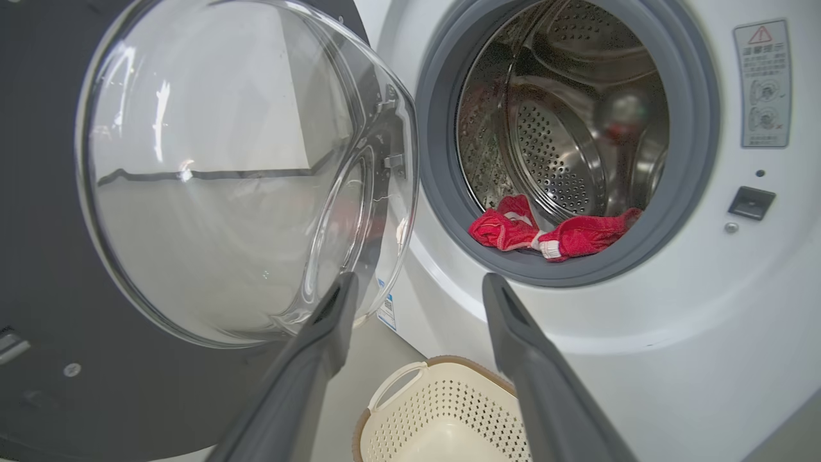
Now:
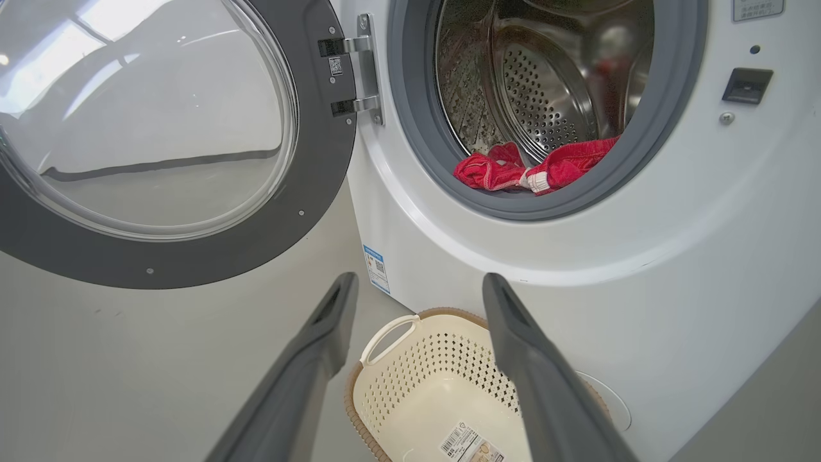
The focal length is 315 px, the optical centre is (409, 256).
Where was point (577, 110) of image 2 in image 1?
[586, 166]
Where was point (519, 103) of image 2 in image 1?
[531, 154]
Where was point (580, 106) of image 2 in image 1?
[589, 164]
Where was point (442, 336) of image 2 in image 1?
[448, 383]
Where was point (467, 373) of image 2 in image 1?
[469, 420]
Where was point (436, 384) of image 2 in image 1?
[438, 429]
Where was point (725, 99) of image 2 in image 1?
[730, 211]
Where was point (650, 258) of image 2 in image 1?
[654, 339]
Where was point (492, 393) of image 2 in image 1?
[494, 442]
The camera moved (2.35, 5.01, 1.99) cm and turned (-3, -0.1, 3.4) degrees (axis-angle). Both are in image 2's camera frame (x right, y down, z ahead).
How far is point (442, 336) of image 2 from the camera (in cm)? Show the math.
Same point in image 1: (448, 383)
Lens distortion: small
With the camera's turn undone = (448, 383) rotated by (3, 0.1, -3.4) degrees = (455, 362)
Shift in y = 362 - 336 = 26 px
Pixels from centre = 362 - 256 = 106 px
Depth = (focal length * move down - pixels from centre * move ahead) / shift = (315 * 5.01 - 106 * 1.99) / 26 = (1578.15 - 210.94) / 26 = 1367.21 / 26 = 52.6 cm
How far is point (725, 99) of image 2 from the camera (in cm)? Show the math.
Same point in image 1: (730, 211)
Lens distortion: too large to triangulate
Estimated depth ≈ 21.4 cm
